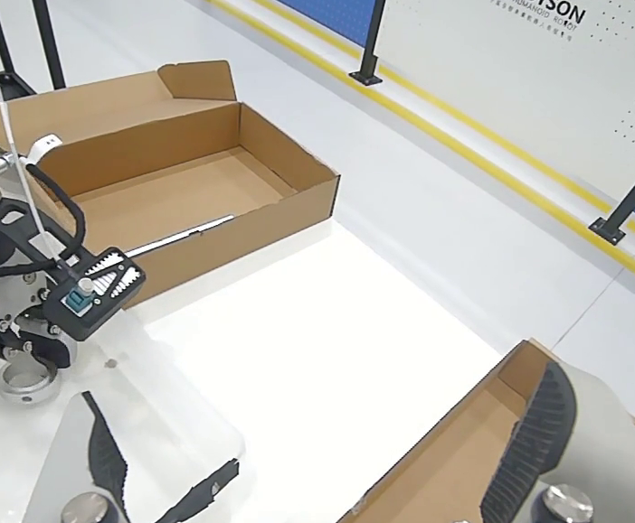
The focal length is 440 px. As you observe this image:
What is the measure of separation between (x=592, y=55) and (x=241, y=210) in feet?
4.918

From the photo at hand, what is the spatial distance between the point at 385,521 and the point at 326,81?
79.83 inches

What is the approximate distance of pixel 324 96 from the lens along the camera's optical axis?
199.5 cm

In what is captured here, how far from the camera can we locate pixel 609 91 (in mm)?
1509

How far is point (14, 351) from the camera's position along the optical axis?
36.9cm

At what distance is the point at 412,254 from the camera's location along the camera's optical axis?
4.619ft

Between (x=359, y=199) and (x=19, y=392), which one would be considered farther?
(x=359, y=199)

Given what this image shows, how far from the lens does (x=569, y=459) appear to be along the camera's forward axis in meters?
0.074

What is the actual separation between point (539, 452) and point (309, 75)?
2198 mm

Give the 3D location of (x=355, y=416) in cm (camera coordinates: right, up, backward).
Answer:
(3.5, -15.4, -40.7)

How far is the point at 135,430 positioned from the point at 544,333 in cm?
122.5

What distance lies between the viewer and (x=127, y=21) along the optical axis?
7.288ft

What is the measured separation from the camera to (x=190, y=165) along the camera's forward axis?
0.659 m

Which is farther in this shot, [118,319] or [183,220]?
[183,220]

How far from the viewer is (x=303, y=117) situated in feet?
6.089

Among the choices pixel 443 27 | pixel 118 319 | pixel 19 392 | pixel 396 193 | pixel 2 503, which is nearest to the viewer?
pixel 2 503

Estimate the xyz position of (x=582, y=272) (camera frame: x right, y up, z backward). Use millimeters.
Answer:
(908, -40, -1465)

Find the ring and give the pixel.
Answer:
(27,386)
